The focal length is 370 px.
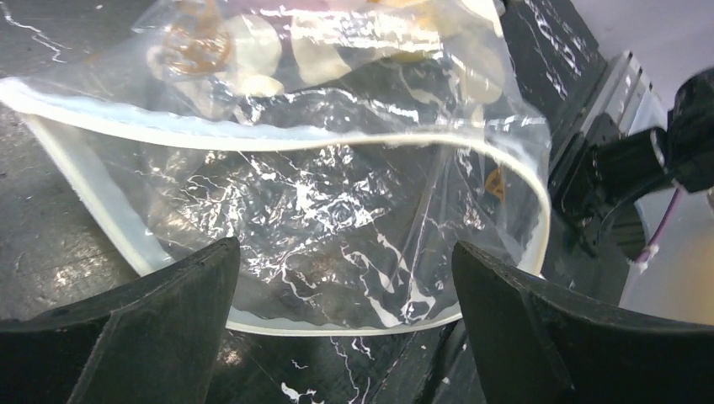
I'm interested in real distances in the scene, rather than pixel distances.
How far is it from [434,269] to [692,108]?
0.863ft

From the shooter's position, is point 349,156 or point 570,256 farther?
point 570,256

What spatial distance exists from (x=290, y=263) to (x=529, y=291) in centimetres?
12.7

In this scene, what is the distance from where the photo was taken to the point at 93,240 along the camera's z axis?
0.152m

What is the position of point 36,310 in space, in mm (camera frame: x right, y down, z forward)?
(-119, 40, 137)

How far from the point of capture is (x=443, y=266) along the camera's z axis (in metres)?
0.246

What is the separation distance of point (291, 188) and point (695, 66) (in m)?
0.639

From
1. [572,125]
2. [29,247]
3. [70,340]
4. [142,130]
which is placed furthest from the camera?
[572,125]

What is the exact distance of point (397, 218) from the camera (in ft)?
0.779

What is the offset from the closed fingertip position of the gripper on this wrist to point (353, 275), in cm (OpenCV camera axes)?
(0.4, 2.3, 6.0)

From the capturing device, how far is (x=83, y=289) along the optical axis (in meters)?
0.145

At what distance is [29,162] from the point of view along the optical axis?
14.8 centimetres

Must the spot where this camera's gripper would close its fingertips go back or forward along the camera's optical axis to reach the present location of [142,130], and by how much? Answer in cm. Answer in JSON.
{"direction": "back", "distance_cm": 4.1}

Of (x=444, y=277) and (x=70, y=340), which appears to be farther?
(x=444, y=277)

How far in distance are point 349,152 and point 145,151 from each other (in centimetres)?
11.5

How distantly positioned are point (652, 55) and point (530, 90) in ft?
1.063

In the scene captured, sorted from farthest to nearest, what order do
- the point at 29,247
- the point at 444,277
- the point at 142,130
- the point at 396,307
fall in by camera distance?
the point at 444,277
the point at 396,307
the point at 29,247
the point at 142,130

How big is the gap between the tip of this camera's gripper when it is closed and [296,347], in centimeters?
6.7

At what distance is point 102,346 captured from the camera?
69 millimetres

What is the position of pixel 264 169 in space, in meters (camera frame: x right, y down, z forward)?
(-0.047, -0.020, 0.200)

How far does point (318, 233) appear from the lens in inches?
8.10

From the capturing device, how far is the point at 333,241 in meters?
0.209

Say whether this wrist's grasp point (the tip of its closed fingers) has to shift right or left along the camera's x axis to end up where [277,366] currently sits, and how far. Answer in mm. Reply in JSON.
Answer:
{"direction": "left", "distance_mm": 33}

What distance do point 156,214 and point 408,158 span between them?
0.533 feet

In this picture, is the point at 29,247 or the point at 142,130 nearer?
the point at 142,130

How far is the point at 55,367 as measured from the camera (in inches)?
2.30

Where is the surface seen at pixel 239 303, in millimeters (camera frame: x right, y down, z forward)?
(-53, 47, 175)
